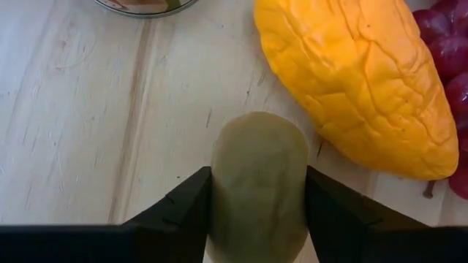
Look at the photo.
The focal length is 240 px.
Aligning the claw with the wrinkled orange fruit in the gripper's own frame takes three centimetres right and four centimetres up.
